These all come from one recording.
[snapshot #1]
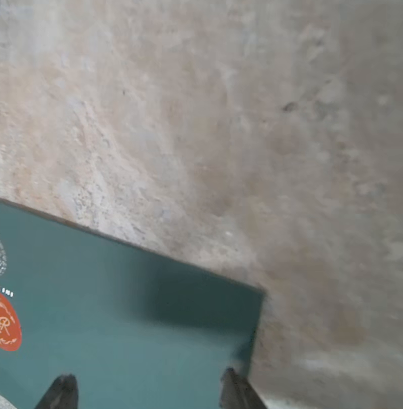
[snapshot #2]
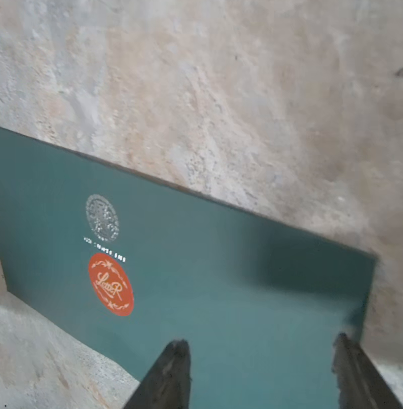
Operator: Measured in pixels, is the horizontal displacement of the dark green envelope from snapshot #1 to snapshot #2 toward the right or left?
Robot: Right
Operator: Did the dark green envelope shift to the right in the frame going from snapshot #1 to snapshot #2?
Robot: Yes
